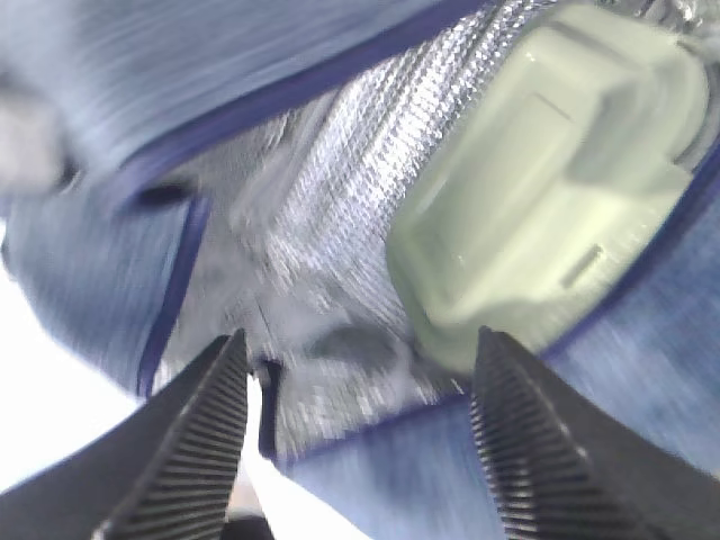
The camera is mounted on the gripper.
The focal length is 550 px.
- how far away is pixel (x=613, y=457) from the camera in this shot
Use centimeters. Answer in a sentence.
- Relative to the camera, pixel (x=613, y=457) sits at a depth of 7.2 cm.
- does pixel (x=666, y=486) sit further than 10 cm away from the lens
Write 1 for yes and 0 for no.
- 0
- Kindly provide the distance between pixel (x=642, y=518) and pixel (x=156, y=493). Use centimeters. Answer in a sentence.
- Pixel (x=156, y=493) lies at a distance from pixel (x=642, y=518) of about 5.7 cm.
- Quick one: depth of pixel (x=642, y=518), in centimeters? Answer in a sentence.
- The depth of pixel (x=642, y=518) is 5.8 cm.
- closest to cam between pixel (x=225, y=428) and pixel (x=156, y=493)? Answer in a sentence.
- In this photo, of pixel (x=225, y=428) and pixel (x=156, y=493), the one closer to the camera is pixel (x=156, y=493).
